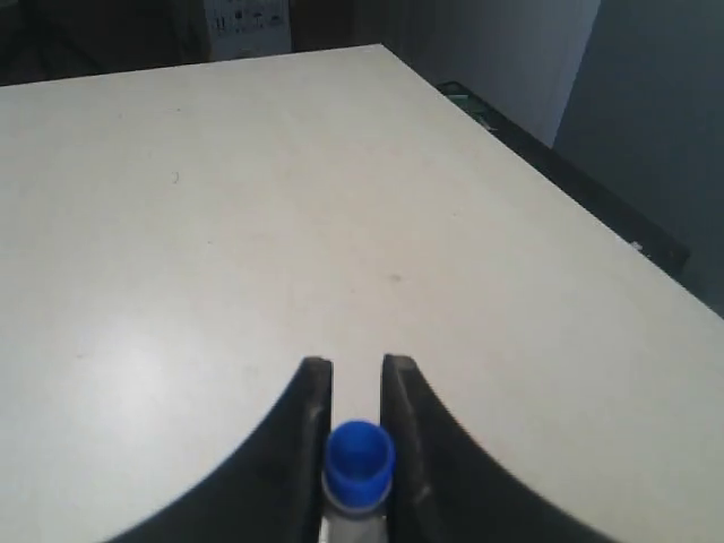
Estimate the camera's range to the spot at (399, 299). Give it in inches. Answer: About 15.2 inches.
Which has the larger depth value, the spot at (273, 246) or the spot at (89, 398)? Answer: The spot at (273, 246).
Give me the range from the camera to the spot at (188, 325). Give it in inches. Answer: About 14.0 inches.
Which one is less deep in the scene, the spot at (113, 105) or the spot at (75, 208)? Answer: The spot at (75, 208).
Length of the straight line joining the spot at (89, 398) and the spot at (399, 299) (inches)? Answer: About 7.8 inches.
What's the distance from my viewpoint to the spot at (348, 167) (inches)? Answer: About 20.0 inches.
